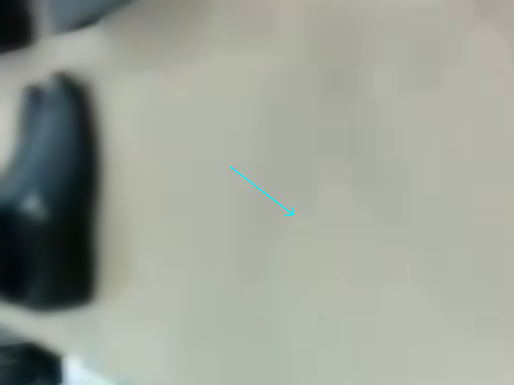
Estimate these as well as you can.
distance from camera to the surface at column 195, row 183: 619 mm
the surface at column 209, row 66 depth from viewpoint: 601 mm
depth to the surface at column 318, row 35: 503 mm
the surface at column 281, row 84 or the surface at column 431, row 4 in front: the surface at column 431, row 4
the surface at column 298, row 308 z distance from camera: 521 mm
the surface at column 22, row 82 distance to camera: 931 mm
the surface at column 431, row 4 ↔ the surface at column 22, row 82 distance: 663 mm
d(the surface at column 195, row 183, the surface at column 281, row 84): 134 mm
